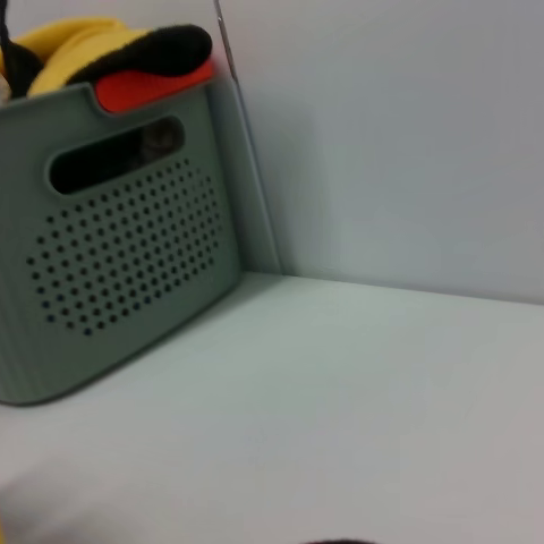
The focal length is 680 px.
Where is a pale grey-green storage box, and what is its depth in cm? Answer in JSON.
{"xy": [23, 288], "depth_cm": 44.6}
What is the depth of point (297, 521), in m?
0.31
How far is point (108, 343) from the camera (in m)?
0.50
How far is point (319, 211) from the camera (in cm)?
55.8
